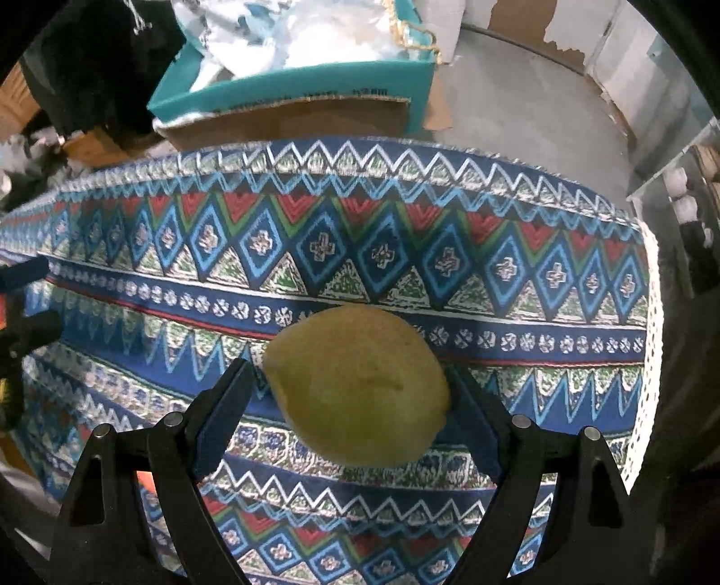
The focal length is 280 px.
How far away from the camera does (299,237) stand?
0.495 ft

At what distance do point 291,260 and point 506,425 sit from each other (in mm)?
130

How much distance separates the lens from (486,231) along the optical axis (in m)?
0.139

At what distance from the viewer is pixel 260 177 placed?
0.483 ft

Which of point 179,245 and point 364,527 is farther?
point 179,245

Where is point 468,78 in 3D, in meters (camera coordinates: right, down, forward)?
(0.388, -0.684, 0.637)

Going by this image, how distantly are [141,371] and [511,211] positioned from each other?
262 mm

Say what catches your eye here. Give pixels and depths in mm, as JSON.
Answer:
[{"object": "yellow-green lemon", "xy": [360, 387], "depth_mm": 84}, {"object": "patterned tablecloth", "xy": [360, 252], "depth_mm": 149}]

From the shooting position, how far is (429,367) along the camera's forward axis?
0.090m

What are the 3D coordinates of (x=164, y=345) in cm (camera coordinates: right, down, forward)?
(-12.3, 3.6, 15.4)

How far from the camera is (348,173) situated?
0.144 meters

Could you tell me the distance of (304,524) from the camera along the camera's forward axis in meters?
0.124

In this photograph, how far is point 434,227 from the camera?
5.65 inches

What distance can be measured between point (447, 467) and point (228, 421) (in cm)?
12.1

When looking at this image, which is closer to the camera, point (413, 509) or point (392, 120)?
point (413, 509)

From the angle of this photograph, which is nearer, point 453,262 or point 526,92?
point 453,262

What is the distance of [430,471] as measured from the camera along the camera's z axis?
0.420 ft

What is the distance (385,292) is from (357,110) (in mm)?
239
